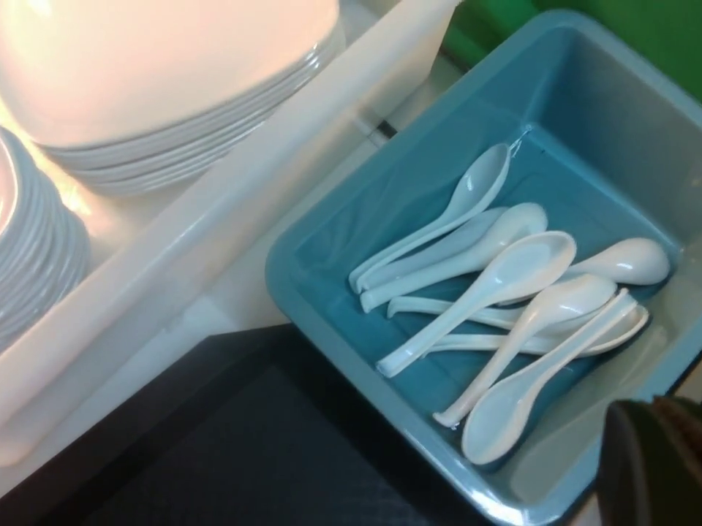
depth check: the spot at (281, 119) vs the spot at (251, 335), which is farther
The spot at (251, 335)
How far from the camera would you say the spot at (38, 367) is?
Approximately 334 mm
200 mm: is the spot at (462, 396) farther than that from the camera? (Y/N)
Y
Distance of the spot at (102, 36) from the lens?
Approximately 500 mm
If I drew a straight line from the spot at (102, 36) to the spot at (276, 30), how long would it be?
Approximately 124 mm
